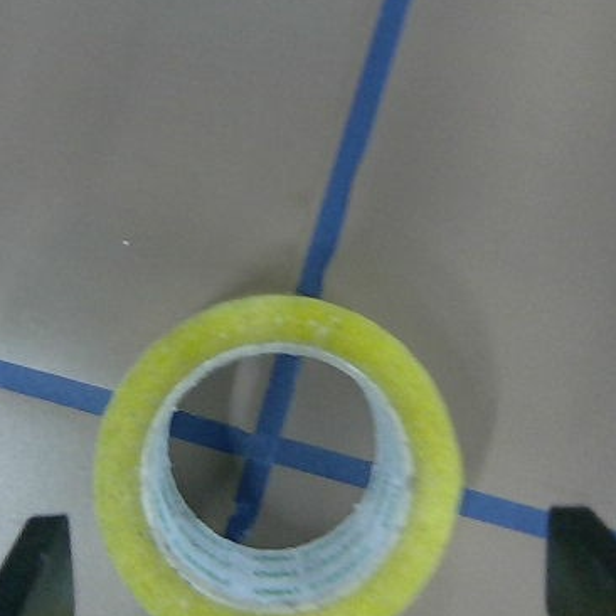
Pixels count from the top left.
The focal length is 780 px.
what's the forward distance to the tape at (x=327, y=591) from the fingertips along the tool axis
0.077 metres
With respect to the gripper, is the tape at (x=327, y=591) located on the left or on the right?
right
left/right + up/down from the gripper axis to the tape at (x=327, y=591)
right by 0.013 metres, then down by 0.056 metres
